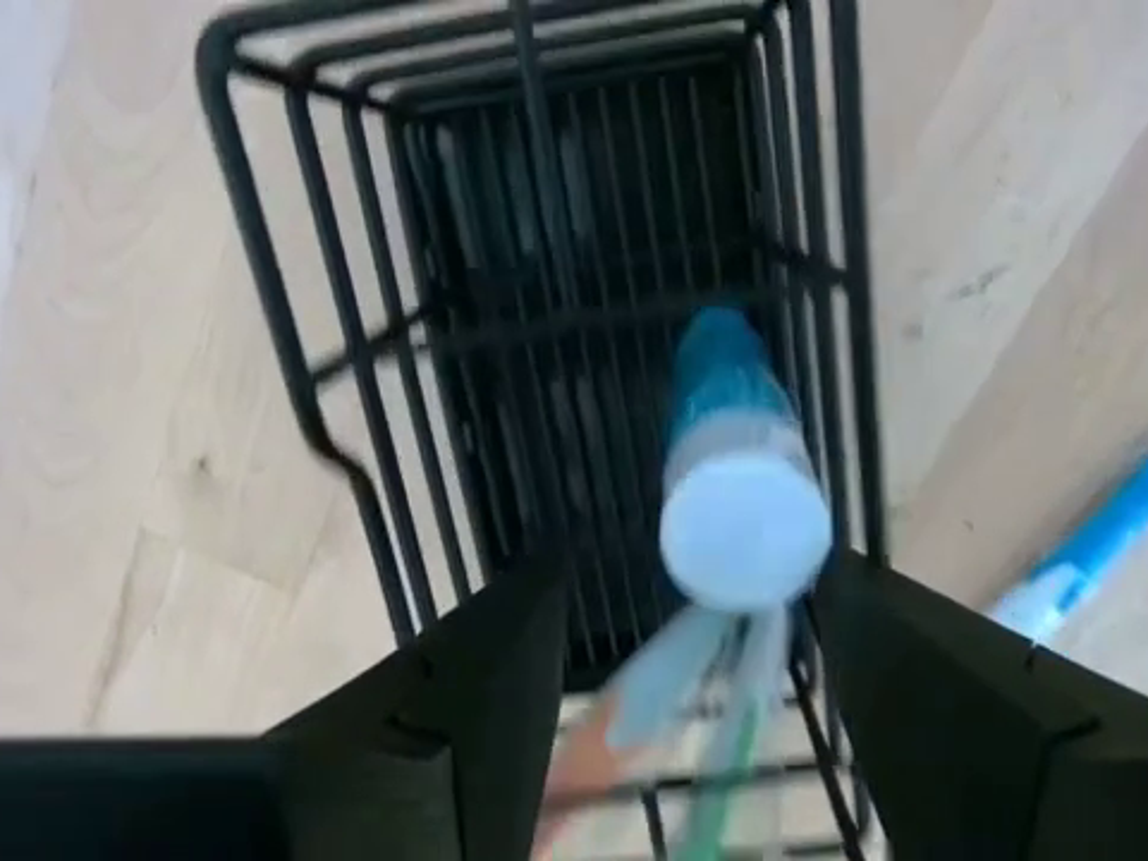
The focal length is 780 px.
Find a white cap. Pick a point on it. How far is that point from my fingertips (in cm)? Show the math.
Where the fingertips would meet: at (688, 573), depth ≈ 11.0 cm
White cap: at (745, 529), depth ≈ 9.1 cm
Forward = object depth − fingertip depth = 9.1 − 11.0 = -1.9 cm
Right of the fingertips ≈ 0.5 cm
Down from the fingertips ≈ -0.8 cm
Straight-line distance = √(forward² + right² + down²) = √((-1.9)² + 0.5² + (-0.8)²) = 2.1 cm
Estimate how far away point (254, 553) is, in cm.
21.4
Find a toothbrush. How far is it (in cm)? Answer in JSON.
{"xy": [1036, 606], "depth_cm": 20.4}
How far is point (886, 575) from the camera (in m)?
0.094
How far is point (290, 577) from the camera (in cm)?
21.7
